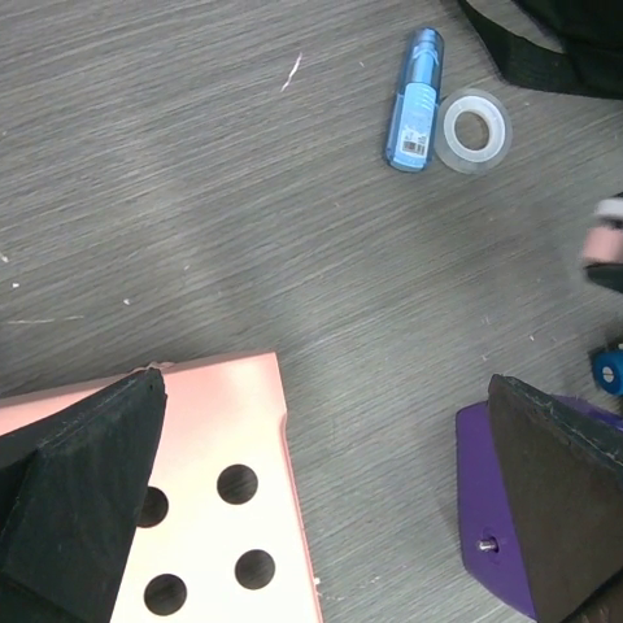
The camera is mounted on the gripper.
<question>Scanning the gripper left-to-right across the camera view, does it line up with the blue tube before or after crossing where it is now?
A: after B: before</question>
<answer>A</answer>
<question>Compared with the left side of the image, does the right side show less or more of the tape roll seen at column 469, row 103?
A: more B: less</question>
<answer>A</answer>
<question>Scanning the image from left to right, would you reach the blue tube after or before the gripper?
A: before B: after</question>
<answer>B</answer>
